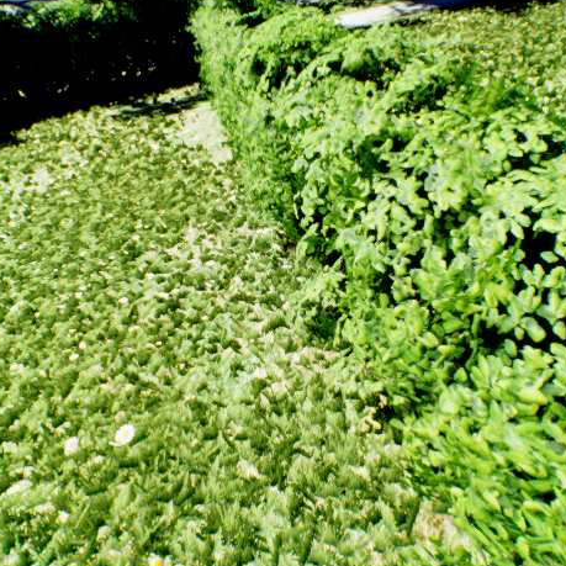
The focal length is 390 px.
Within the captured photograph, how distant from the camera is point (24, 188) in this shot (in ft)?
17.3

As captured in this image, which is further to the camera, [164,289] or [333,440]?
[164,289]

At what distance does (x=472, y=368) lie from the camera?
958mm

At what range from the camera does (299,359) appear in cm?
256

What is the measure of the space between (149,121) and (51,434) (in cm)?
567

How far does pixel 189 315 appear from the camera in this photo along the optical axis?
294cm

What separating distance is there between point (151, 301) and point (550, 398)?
2595 mm

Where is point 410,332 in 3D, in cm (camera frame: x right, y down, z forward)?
(45, 17, 143)

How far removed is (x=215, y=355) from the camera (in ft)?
8.48

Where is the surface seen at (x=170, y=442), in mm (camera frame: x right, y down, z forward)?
(-586, 820, 2094)

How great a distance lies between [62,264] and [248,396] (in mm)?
2480

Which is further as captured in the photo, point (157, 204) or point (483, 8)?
point (483, 8)

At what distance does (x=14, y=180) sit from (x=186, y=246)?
3.73 meters

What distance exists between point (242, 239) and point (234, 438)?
204 cm

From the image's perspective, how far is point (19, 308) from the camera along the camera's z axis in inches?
129

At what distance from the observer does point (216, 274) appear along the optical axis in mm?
3232

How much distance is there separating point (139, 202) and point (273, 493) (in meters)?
3.61

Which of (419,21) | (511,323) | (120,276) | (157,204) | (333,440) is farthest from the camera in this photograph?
(419,21)

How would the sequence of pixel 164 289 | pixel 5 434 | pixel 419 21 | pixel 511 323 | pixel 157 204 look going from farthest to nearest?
pixel 419 21 → pixel 157 204 → pixel 164 289 → pixel 5 434 → pixel 511 323

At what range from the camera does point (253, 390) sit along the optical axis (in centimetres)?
234

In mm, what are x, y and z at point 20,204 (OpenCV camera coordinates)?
(-3304, -998, 4839)

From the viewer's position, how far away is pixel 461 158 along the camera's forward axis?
1.54 meters

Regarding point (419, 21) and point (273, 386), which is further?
point (419, 21)
